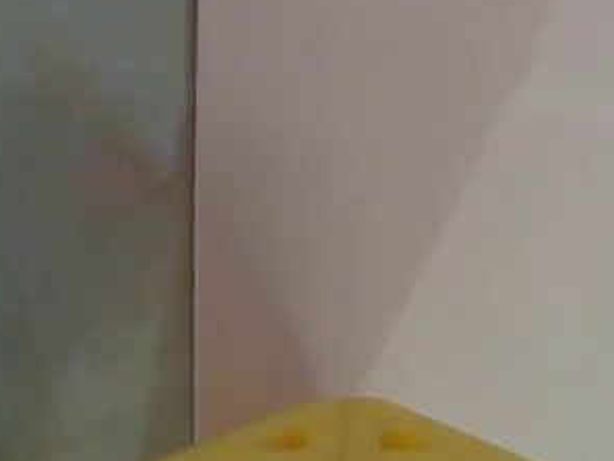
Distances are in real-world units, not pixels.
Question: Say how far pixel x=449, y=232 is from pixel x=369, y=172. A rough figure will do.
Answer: 17 mm

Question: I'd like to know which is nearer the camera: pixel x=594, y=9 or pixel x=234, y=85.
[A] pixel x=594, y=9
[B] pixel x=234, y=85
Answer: B

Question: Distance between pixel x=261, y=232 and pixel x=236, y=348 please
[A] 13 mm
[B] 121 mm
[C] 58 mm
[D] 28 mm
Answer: A

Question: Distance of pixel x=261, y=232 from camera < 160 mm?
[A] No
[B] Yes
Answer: B

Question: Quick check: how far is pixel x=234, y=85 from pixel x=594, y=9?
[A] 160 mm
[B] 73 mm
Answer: B

